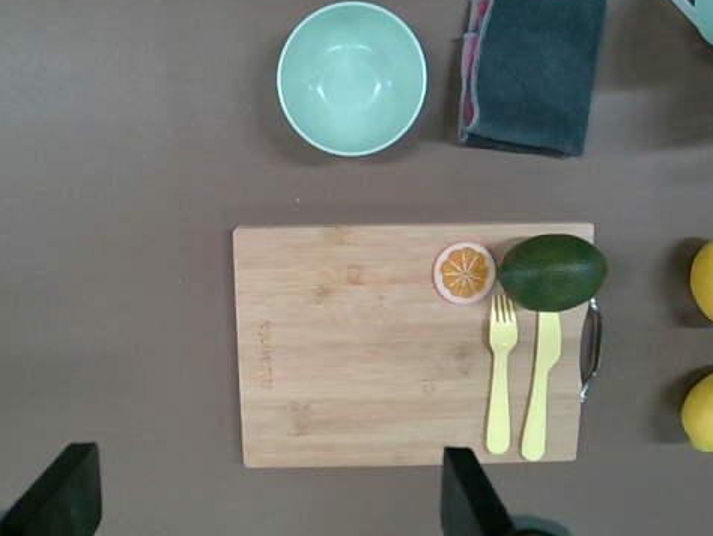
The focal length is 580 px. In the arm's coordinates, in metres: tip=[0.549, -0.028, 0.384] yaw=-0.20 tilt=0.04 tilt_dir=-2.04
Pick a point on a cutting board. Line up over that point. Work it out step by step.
Cutting board: at (342, 354)
Going straight down, the gripper lands at: (303, 250)
Gap right in the picture ≈ 0.034 m
Gap up in the picture ≈ -0.100 m
Picture right, in the arm's axes = (cos(yaw), sin(yaw)) = (cos(-0.20), sin(-0.20)) = (0.980, -0.199)
Picture up, in the arm's axes = (-sin(yaw), cos(yaw)) = (0.199, 0.980)
Move = gap right × picture right + gap up × picture up = 0.034 × (0.980, -0.199) + (-0.100) × (0.199, 0.980) = (0.013, -0.105) m
Target = tip + move = (0.549, -0.028) + (0.013, -0.105) = (0.562, -0.133) m
Length of the move = √(0.013² + (-0.105)²) = 0.106 m
Already lined up (within 0.02 m)? 0.106 ≥ 0.02, so no
